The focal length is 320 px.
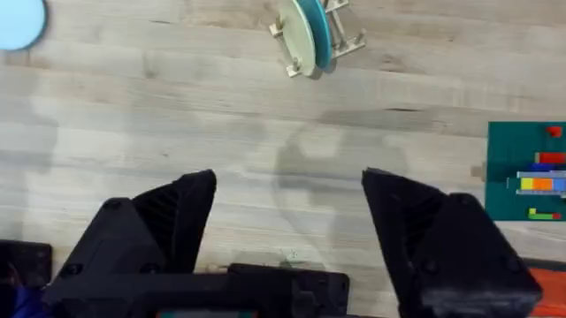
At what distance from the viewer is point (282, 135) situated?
0.521 m

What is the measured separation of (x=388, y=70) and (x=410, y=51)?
0.147 feet

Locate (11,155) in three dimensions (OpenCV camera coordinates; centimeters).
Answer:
(-45.3, 0.1, 53.0)

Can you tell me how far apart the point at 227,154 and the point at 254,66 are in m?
0.146

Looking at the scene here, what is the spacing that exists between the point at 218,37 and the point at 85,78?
0.739 ft

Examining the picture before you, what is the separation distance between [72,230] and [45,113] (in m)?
0.198

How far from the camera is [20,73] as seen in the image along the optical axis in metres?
0.520

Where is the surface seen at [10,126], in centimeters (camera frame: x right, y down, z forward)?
(-45.1, -4.5, 52.6)

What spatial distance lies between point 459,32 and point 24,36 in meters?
0.685

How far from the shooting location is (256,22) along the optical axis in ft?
1.671

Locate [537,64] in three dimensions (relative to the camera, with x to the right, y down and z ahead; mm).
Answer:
(395, -141, 509)

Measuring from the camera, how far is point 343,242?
532mm

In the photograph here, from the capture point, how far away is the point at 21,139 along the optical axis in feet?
1.731

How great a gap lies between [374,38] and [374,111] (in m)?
0.115

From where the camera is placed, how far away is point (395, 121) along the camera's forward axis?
0.517 metres

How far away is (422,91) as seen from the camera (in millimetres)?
514

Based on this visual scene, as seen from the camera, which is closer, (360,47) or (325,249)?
(360,47)

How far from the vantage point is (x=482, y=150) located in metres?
0.519

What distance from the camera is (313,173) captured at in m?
0.525
